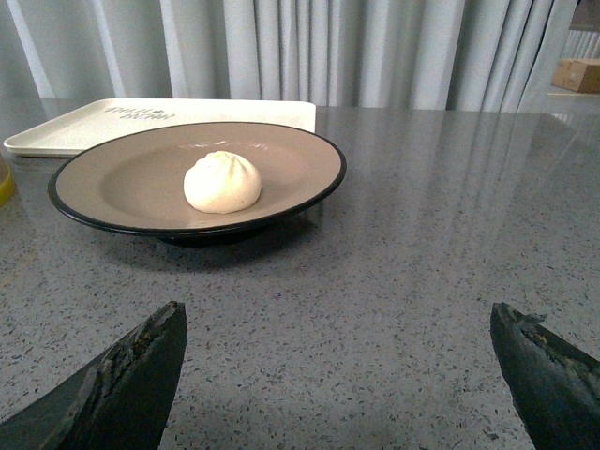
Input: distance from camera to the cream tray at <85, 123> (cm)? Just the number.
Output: 56.7
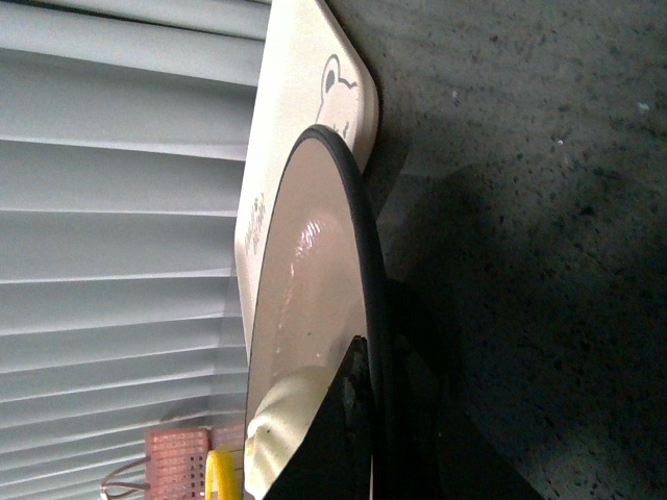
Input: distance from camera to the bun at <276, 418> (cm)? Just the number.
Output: 15.5
